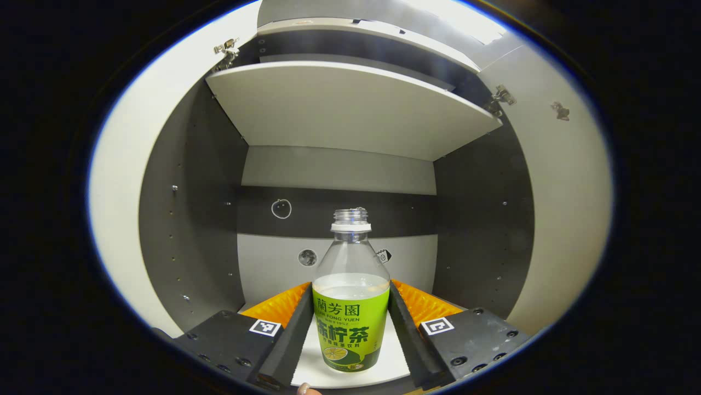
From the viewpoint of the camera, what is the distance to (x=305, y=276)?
343mm

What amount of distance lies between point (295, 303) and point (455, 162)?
45.4 cm

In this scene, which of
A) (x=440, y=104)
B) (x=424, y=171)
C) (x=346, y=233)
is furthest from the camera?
(x=424, y=171)

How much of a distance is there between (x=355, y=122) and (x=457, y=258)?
41.0 cm

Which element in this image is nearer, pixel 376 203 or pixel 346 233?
pixel 346 233

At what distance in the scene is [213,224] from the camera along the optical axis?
0.232m

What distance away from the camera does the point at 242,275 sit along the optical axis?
312 mm

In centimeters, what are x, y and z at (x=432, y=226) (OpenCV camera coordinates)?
(22.2, 8.1, 42.9)

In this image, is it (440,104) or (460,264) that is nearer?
(440,104)

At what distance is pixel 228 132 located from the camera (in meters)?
0.249

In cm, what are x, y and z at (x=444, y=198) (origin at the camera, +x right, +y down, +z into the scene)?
(25.1, -0.4, 41.8)

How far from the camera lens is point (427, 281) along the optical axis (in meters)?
0.405

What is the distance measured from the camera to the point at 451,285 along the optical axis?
1.118 ft

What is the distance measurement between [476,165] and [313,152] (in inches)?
14.89

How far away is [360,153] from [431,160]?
8.51 inches

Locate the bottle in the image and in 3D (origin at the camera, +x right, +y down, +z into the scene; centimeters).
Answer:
(351,306), at (0.1, 8.2, 9.8)

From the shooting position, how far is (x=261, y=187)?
0.354 metres

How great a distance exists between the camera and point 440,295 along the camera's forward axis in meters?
0.369
